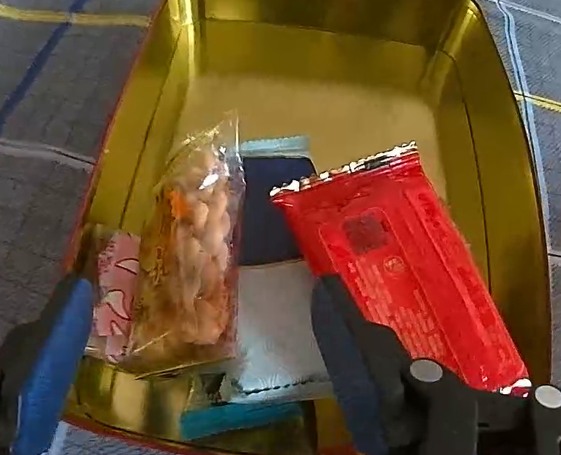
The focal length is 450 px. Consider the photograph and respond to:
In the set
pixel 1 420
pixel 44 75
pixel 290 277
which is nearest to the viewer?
pixel 1 420

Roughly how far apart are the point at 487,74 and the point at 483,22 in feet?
0.10

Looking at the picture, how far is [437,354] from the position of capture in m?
0.13

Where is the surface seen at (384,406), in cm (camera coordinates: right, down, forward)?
(2.0, 3.2, 7.6)

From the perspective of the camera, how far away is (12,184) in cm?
20.1

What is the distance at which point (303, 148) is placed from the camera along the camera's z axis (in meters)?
0.21

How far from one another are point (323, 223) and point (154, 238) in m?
0.06

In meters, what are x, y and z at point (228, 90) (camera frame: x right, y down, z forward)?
(-0.027, -0.074, 0.237)

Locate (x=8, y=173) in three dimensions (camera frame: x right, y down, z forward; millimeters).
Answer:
(-141, -25, 203)

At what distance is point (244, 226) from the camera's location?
0.559 feet

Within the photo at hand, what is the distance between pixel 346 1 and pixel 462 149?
106 mm

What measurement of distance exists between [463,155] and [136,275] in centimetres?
17.8

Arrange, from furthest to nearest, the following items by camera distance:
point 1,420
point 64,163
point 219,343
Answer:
point 64,163 → point 219,343 → point 1,420

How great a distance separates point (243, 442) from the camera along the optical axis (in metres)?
0.16

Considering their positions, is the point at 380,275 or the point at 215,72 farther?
the point at 215,72

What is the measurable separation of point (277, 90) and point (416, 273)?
140 millimetres

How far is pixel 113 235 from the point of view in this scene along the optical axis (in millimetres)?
162

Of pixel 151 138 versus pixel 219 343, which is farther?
pixel 151 138

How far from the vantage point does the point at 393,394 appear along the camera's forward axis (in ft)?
0.26

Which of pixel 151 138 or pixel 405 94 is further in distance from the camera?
pixel 405 94

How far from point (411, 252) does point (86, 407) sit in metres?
0.13

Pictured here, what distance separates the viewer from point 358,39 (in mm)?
258

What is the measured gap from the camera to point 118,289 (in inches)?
6.04
